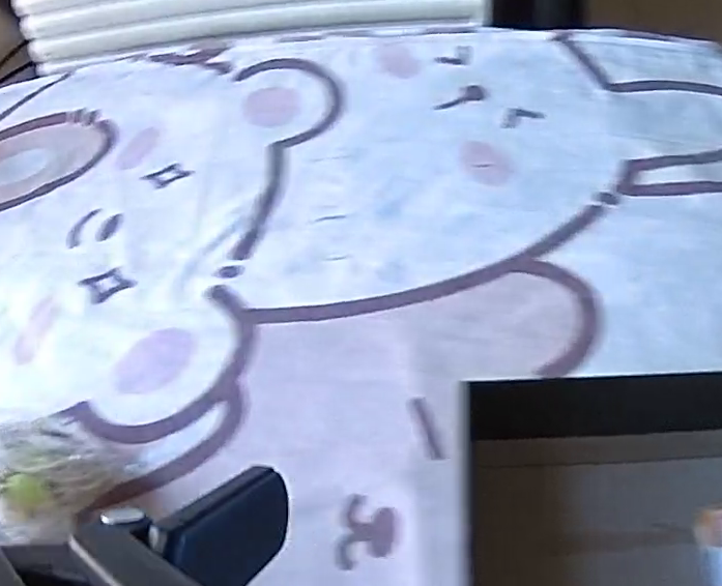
which of the spot at pixel (298,339) and the spot at pixel (365,98) does the camera see from farther away
Answer in a sentence.
The farther one is the spot at pixel (365,98).
Depth of the spot at pixel (359,80) from the viewer? Tell me briefly.
Roughly 556mm from the viewpoint.
Which is the more distant of the spot at pixel (85,214) and the spot at pixel (268,418)? Answer in a sentence.
My answer is the spot at pixel (85,214).
If I drew a straight line from the spot at pixel (85,214) to the spot at pixel (95,374), how long would it be? Tell me briefly.
Straight line: 143mm.
